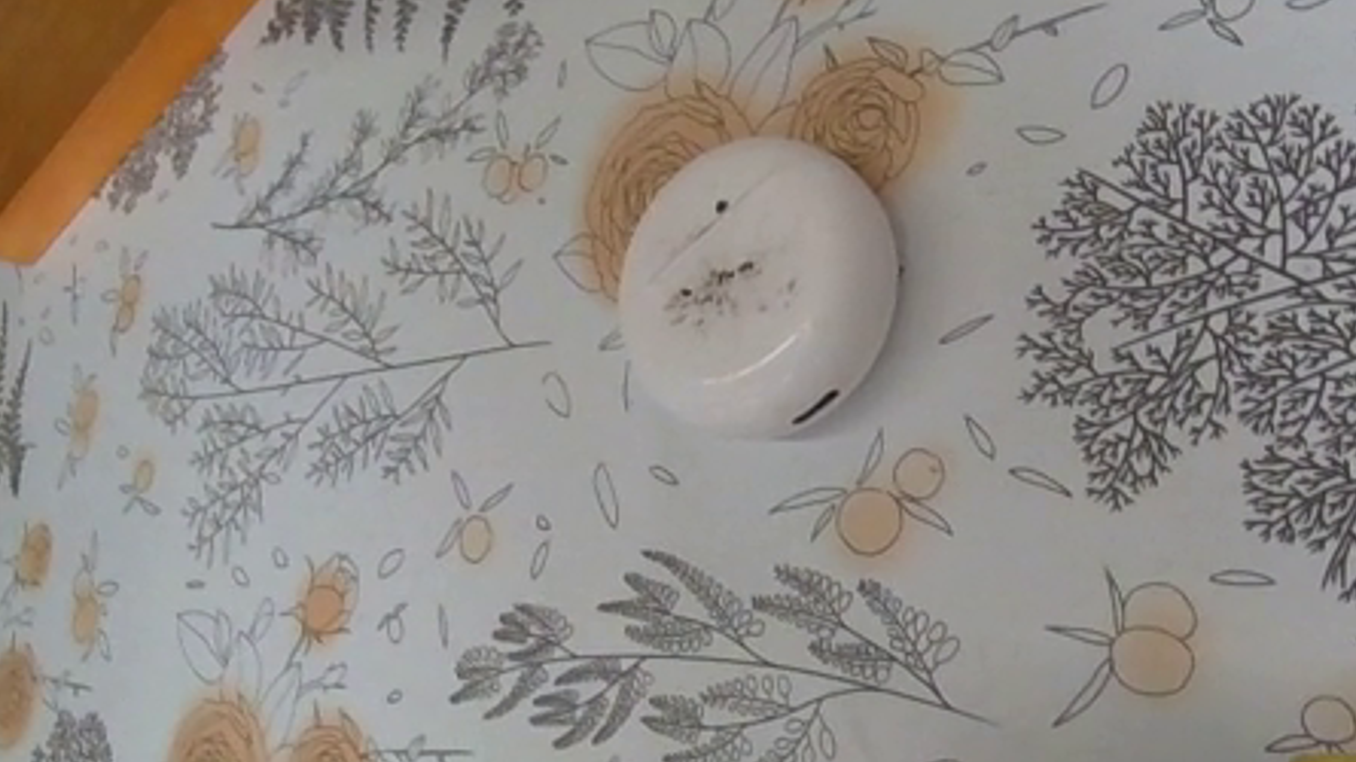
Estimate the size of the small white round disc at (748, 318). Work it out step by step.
True span ≈ 4.7 cm
Opposite edges: (712, 427), (807, 144)
Span in the image = √((807 − 712)² + (427 − 144)²) = 299 px
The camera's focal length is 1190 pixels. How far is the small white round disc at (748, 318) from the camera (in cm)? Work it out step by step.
Distance = focal length × true span ÷ span in the image = 1190 × 4.7 ÷ 299 = 18.7 cm
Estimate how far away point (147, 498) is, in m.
0.311
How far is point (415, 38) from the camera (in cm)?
28.4
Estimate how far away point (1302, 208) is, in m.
0.160
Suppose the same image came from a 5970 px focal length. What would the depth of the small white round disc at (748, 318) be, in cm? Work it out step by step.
Distance = focal length × true span ÷ span in the image = 5970 × 4.7 ÷ 299 = 93.8 cm
